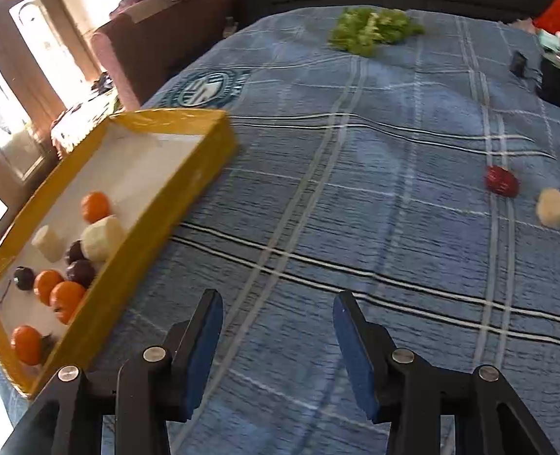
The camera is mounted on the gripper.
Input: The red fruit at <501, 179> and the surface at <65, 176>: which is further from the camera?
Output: the surface at <65, 176>
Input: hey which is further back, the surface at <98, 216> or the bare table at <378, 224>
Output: the surface at <98, 216>
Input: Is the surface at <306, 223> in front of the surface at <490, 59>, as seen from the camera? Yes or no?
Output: yes
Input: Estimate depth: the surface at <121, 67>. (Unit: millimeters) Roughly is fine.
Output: 1065 mm
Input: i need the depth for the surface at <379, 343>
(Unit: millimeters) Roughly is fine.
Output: 79 mm
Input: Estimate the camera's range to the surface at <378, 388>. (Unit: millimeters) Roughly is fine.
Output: 64 mm
